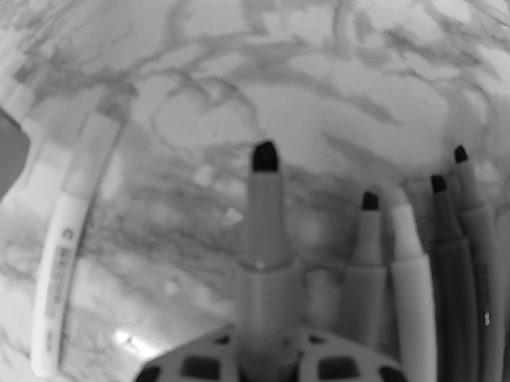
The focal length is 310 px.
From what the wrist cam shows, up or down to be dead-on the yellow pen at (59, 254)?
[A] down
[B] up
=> B
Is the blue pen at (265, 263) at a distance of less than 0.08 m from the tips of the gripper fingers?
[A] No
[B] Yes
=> B
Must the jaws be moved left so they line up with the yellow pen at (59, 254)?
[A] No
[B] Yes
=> B
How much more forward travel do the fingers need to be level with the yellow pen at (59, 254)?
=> 0.019 m
